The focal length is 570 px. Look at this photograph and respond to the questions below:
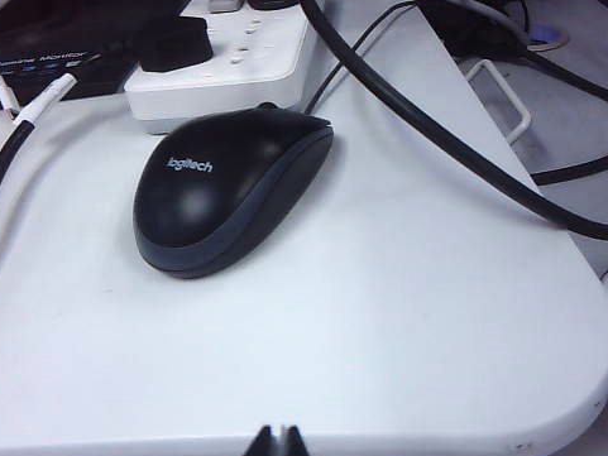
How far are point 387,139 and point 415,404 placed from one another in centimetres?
14.6

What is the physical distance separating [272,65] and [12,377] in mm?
183

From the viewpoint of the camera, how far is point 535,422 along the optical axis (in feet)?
0.518

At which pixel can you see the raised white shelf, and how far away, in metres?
(401, 326), 0.189 metres

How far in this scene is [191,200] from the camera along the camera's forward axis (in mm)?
211

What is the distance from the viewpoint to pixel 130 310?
0.695 feet

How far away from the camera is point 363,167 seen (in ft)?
0.863

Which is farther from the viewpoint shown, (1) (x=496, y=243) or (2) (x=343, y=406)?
(1) (x=496, y=243)

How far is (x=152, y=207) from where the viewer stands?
0.215m

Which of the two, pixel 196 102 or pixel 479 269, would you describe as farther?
pixel 196 102

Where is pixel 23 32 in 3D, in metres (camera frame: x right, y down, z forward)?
(-0.204, -0.143, 0.426)

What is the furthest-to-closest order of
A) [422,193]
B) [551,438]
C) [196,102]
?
[196,102] → [422,193] → [551,438]

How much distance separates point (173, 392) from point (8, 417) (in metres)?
0.051

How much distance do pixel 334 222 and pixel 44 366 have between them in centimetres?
11.6

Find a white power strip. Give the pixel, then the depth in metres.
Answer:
(223, 61), 0.304 metres

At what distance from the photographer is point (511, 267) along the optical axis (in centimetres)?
20.4

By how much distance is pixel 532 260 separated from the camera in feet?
0.670

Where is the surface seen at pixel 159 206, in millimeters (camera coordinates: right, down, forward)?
(-53, -8, 213)

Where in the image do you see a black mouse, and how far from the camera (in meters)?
[230,192], 0.212 meters

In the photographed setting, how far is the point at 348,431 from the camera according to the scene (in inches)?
6.44
